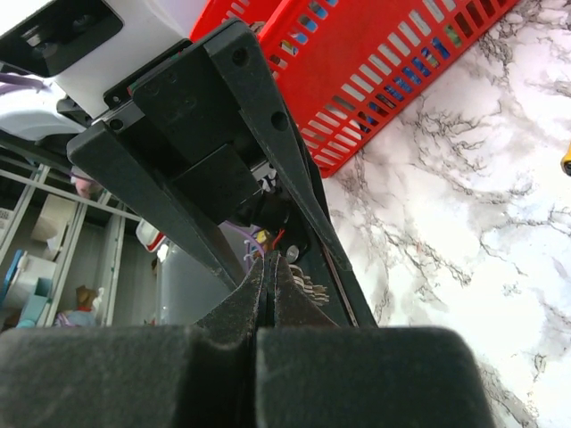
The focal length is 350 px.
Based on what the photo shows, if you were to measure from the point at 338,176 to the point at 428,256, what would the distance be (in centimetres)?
21.3

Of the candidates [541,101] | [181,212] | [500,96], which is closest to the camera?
[181,212]

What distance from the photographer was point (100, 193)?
243.7 centimetres

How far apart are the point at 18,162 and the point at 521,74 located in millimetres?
2877

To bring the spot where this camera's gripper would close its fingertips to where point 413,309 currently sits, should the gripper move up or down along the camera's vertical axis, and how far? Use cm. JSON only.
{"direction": "down", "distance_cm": 8.3}

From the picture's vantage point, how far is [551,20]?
0.37 m

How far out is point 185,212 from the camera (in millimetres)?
166

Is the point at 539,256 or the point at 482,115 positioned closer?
the point at 539,256

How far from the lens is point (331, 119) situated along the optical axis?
0.47 m

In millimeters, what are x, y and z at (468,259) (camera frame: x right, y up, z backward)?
(182, -43, -351)

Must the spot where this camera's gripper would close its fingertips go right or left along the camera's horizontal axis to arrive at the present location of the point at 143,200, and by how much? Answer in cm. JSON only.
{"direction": "left", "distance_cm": 6.0}

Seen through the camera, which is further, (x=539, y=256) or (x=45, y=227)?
(x=45, y=227)

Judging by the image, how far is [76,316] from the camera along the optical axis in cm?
215.1

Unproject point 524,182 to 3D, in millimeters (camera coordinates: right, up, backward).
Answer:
(228, 32, -334)

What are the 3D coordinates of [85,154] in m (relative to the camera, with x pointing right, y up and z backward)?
(-0.085, 0.026, -0.145)

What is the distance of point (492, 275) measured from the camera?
32.8 centimetres

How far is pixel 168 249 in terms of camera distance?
1.05m

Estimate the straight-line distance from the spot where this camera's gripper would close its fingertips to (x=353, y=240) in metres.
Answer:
0.35

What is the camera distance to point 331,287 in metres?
0.49

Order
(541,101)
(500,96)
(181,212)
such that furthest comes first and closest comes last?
(500,96)
(541,101)
(181,212)

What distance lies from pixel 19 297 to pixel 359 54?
238.9cm

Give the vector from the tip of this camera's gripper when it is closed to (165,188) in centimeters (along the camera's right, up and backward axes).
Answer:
(-5.0, 3.2, -1.2)

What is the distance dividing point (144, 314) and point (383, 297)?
8.660ft

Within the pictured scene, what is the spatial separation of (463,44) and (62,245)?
8.525ft

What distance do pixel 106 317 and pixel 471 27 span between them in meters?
2.35

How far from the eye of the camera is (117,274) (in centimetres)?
235.3
